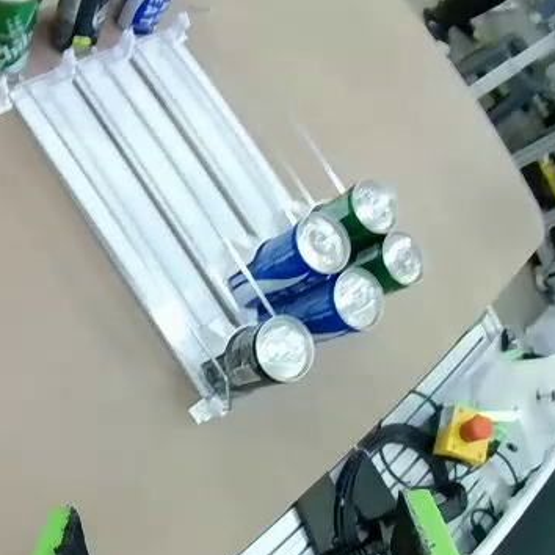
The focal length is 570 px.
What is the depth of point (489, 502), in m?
0.85
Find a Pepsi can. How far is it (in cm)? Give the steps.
Position in the image: (342, 306)
Edges: (321, 284), (345, 333)
Size in pixels = sqrt((345 - 321)**2 + (333 - 284)**2) = 55 px
Real size ~ 4.5 cm
Distance from the camera = focal length * real size / size in pixels = 570 * 4.5 / 55 = 46.6 cm
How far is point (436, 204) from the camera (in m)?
0.71
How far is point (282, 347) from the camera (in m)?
0.44
